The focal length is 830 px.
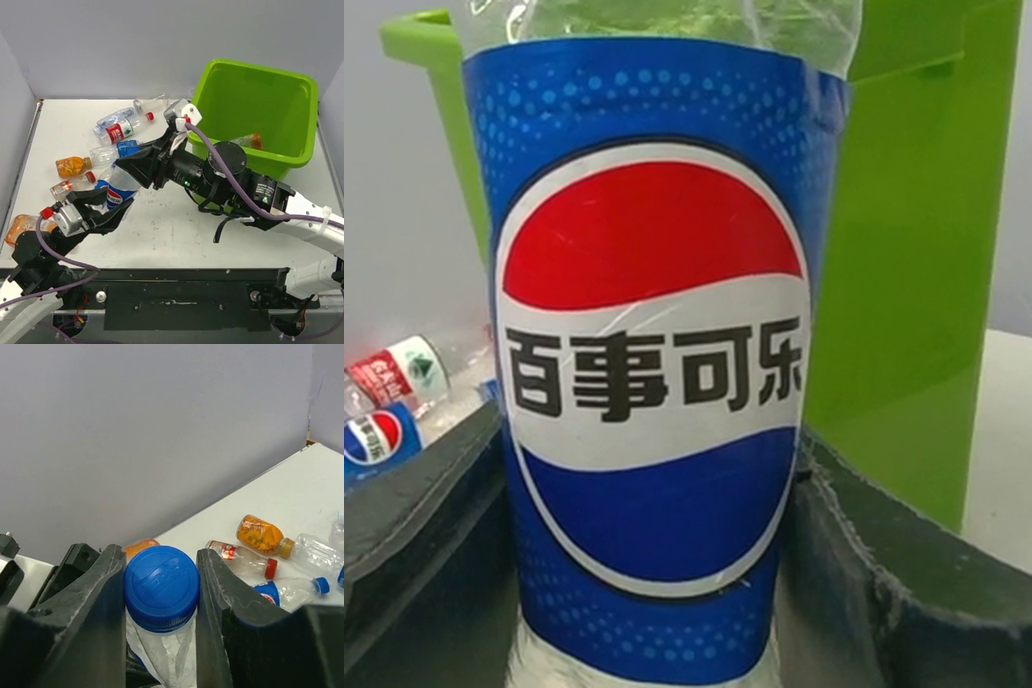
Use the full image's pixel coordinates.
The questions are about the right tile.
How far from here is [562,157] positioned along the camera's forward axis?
0.09 metres

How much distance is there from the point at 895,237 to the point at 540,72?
356mm

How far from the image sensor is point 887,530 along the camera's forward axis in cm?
8.9

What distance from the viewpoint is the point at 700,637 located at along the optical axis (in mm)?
106

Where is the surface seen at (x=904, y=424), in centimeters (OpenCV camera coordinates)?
(12.8, 4.8, 49.3)

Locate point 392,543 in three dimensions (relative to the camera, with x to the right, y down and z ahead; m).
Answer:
(-0.029, 0.020, 0.082)

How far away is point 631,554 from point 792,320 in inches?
1.36

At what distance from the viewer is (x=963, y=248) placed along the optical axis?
1.504 ft

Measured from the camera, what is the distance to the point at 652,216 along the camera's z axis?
3.53 inches

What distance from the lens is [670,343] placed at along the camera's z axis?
0.09 m

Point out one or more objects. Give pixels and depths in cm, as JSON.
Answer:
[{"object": "label", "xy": [652, 411], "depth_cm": 9.6}, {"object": "bin", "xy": [909, 239], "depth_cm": 42.7}]

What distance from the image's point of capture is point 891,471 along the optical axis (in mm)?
503

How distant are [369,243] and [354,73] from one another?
0.507 feet

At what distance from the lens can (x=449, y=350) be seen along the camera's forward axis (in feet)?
2.78

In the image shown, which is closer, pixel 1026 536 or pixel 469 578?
pixel 469 578

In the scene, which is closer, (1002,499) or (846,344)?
(846,344)

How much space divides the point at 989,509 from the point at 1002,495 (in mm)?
21
